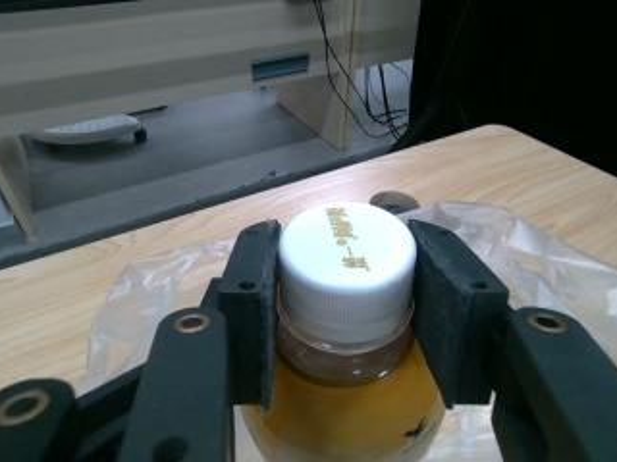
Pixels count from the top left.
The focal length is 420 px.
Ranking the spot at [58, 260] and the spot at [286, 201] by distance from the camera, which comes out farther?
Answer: Depth comparison of the spot at [58, 260] and the spot at [286, 201]: the farther is the spot at [286, 201].
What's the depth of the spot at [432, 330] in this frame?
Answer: In this image, the depth of the spot at [432, 330] is roughly 8.1 centimetres.
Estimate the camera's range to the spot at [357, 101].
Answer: The camera's distance to the spot at [357, 101] comes out to 167.0 centimetres.
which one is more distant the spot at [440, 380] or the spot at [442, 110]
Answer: Of the pair the spot at [440, 380] and the spot at [442, 110], the one farther out is the spot at [442, 110].
